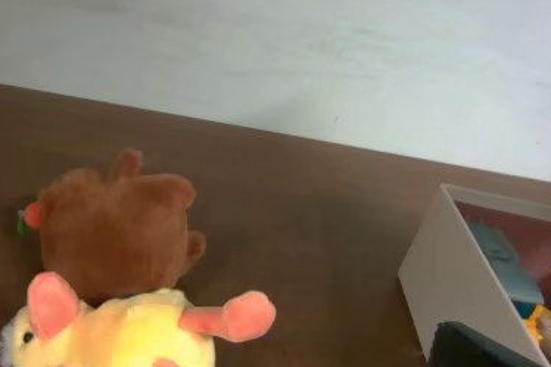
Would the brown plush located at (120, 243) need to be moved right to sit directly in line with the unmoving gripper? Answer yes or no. Yes
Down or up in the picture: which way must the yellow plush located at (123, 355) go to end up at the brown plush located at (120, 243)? Up
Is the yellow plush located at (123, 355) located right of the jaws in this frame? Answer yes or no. No
